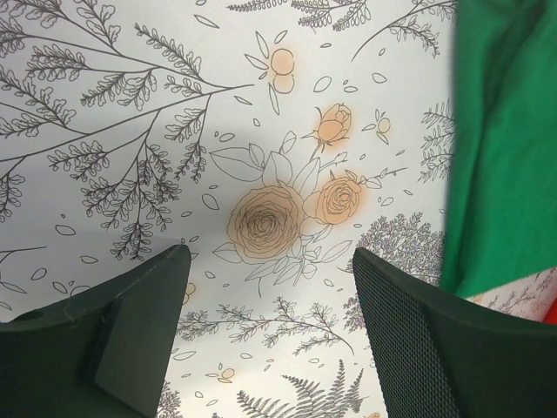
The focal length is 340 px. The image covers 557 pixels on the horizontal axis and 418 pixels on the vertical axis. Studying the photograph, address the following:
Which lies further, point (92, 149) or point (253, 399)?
point (253, 399)

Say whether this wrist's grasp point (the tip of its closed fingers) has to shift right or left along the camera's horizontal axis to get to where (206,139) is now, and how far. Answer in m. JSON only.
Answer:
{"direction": "left", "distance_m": 0.025}

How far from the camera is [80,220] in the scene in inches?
5.08

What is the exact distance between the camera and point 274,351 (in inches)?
7.88

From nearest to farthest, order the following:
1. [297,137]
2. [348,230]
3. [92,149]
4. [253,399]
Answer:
1. [92,149]
2. [297,137]
3. [348,230]
4. [253,399]

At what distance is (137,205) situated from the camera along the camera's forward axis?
13.6cm

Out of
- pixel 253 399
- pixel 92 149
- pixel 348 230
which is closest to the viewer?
pixel 92 149

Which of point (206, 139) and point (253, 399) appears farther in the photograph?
point (253, 399)

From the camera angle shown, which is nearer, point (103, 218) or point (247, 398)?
point (103, 218)

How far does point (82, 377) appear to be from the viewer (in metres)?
0.068

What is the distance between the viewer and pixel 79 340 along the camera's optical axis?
0.220 feet

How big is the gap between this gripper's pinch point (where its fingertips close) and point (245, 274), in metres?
0.027

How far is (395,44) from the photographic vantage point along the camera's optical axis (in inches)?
6.12

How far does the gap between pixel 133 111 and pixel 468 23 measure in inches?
6.34

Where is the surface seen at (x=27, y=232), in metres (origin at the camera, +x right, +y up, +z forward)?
(-0.089, -0.008, 0.123)

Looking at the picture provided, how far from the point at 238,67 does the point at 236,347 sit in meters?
0.141

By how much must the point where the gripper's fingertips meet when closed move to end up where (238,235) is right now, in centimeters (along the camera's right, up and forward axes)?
(-1.4, 0.7, 1.1)

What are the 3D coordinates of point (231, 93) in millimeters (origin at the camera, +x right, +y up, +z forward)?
(-16, 47, 134)

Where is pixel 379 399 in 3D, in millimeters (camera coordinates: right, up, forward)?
(87, -151, 272)

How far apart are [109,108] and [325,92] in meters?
0.088

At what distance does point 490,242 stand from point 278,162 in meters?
0.165

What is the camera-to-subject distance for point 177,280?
135 mm

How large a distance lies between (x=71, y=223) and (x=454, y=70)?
0.634 feet

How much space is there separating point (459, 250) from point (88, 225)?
0.222m

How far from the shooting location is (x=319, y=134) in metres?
0.157

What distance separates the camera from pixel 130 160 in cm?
12.8

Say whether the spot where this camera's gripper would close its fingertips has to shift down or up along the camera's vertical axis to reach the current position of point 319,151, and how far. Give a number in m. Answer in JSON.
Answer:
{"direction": "up", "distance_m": 0.046}
